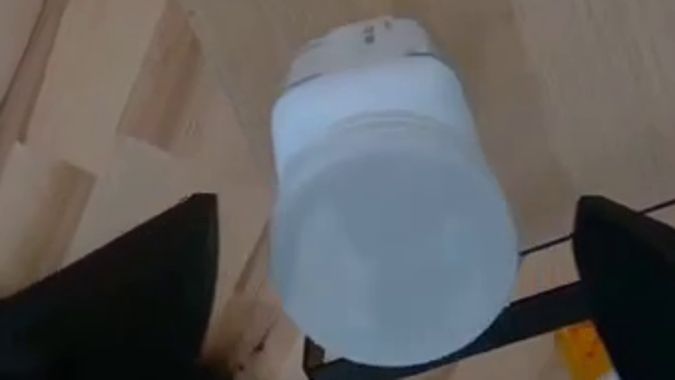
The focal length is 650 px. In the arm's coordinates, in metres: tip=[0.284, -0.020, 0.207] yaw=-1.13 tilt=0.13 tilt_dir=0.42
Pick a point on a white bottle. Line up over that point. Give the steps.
White bottle: pixel (393, 223)
Spot straight below the gripper: (410, 232)
Error right in the picture: about -0.005 m
Error up in the picture: about 0.007 m
Picture right, in the arm's axes = (cos(yaw), sin(yaw)) = (cos(-1.13), sin(-1.13)) = (0.427, -0.904)
Picture up, in the arm's axes = (-sin(yaw), cos(yaw)) = (0.904, 0.427)
Move = error right * picture right + error up * picture up = -0.005 * (0.427, -0.904) + 0.007 * (0.904, 0.427) = (0.004, 0.008) m
Target = tip + move = (0.284, -0.020) + (0.004, 0.008) = (0.288, -0.012) m
Distance to move = sqrt(0.004^2 + 0.008^2) = 0.009 m
Lined up before the move (within 0.02 m)? 0.009 < 0.02, so yes
